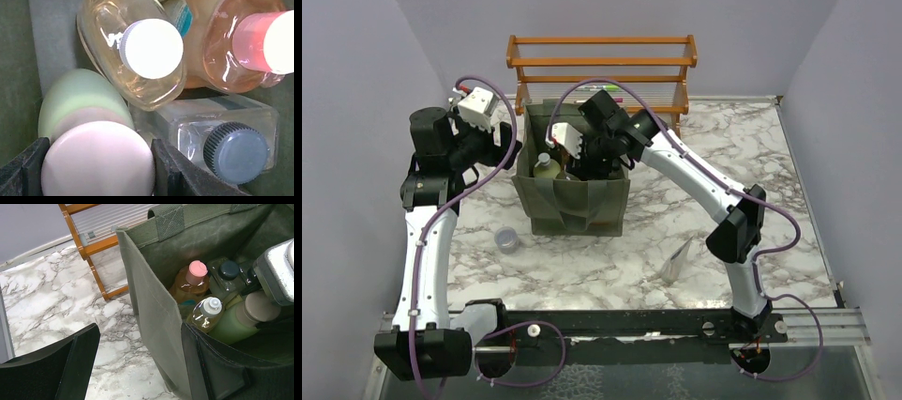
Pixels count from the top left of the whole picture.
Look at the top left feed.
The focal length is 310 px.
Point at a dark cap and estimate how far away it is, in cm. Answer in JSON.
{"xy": [233, 146], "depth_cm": 17.5}
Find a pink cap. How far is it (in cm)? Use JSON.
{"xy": [254, 42], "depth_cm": 15.0}
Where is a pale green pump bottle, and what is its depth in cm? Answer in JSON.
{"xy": [70, 101], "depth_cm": 16.6}
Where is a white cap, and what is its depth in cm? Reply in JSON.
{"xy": [131, 56], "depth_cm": 15.5}
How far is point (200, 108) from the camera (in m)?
0.20
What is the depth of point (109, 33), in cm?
18.2
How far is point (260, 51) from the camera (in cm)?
14.6
